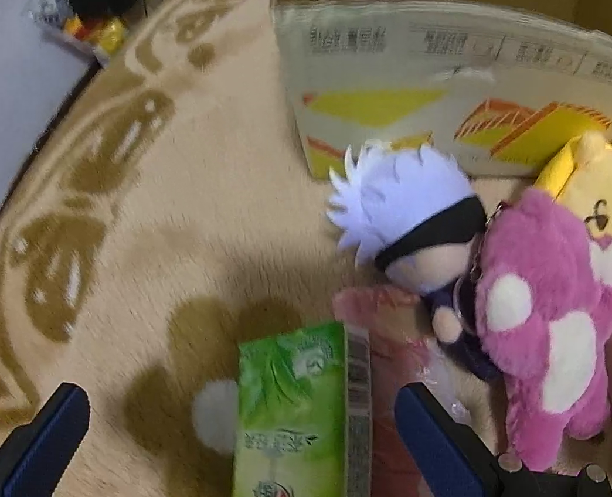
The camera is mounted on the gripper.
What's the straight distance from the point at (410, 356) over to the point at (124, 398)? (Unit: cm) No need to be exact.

14 centimetres.

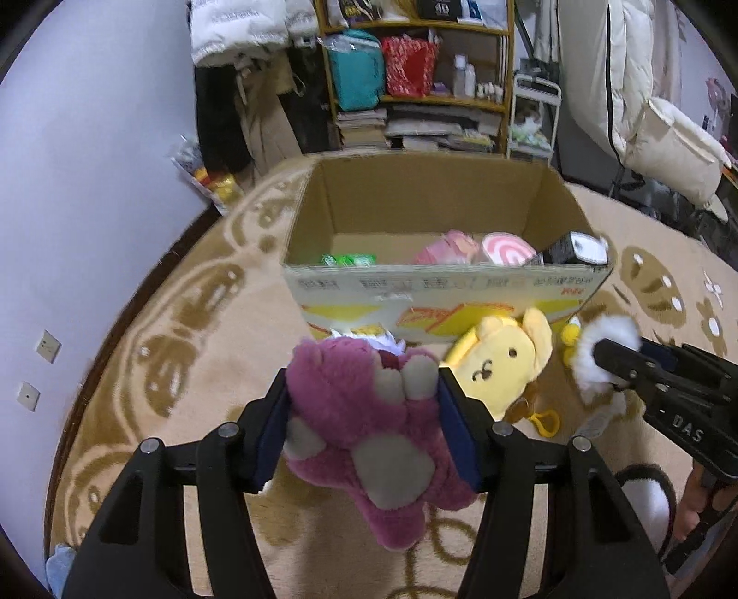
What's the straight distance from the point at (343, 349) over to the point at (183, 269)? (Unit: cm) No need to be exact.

39 centimetres.

